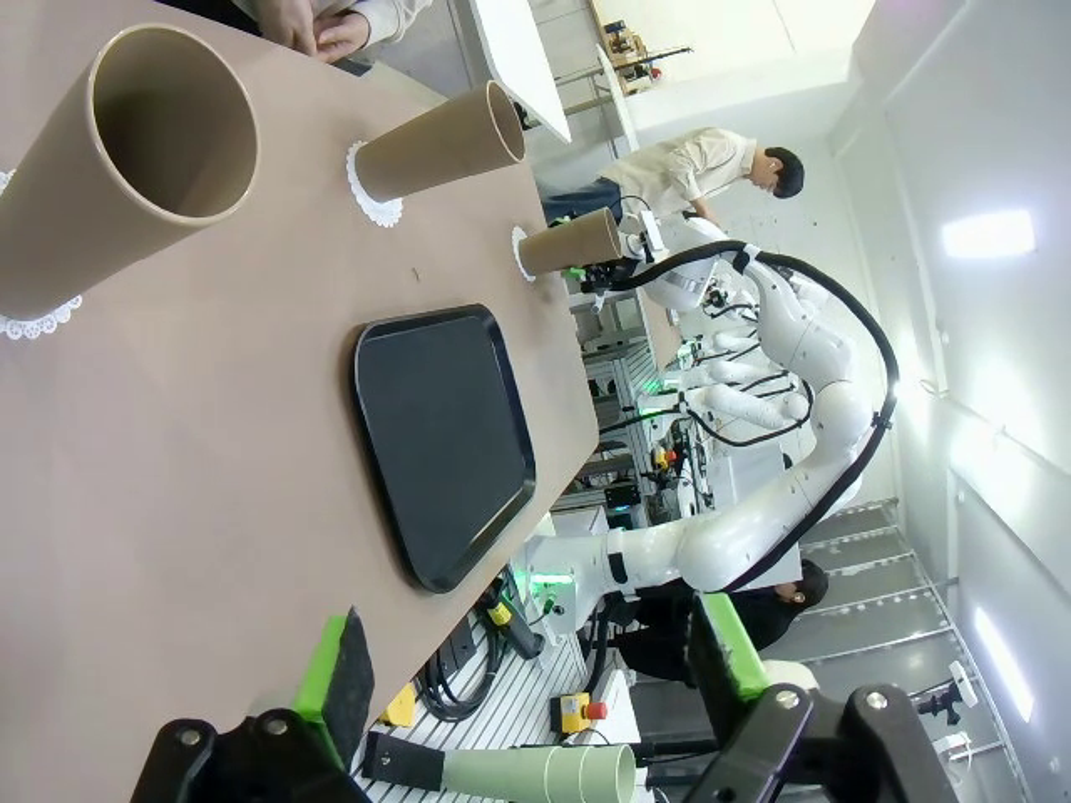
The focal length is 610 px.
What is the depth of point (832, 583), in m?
4.41
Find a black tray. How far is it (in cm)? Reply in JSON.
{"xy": [440, 414], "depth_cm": 63.7}
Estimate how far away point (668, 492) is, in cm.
259.9
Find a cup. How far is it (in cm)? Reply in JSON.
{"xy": [471, 134], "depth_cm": 51.8}
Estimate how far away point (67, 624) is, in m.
0.23
